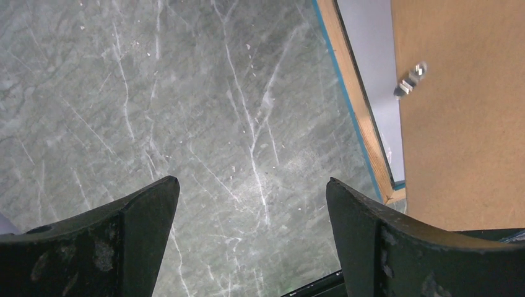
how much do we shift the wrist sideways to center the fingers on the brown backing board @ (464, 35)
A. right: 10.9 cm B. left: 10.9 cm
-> A.
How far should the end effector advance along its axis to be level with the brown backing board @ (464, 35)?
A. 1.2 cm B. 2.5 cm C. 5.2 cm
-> C.
